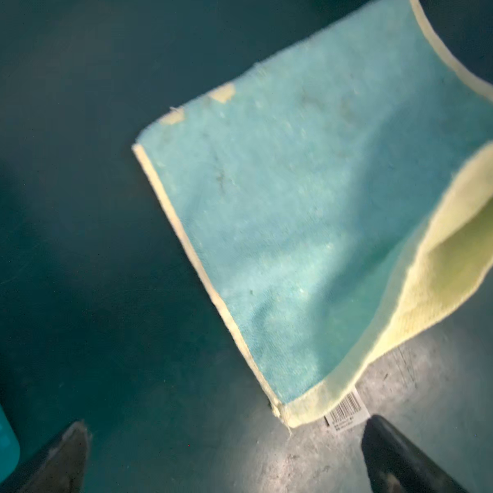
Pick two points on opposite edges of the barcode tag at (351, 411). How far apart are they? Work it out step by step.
Physical span ≈ 2.9 cm
Edges: (333, 430), (362, 402)
Span in pixels = sqrt((362 - 333)^2 + (430 - 402)^2) = 40 px
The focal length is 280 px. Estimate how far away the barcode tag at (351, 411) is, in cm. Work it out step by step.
Distance = focal length * physical span / span in pixels = 280 * 2.9 / 40 = 20.3 cm
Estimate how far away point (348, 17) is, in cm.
23.0
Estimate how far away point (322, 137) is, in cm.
22.0
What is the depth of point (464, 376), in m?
0.207
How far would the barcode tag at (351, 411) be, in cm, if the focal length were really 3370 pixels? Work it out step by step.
Distance = focal length * physical span / span in pixels = 3370 * 2.9 / 40 = 244.3 cm
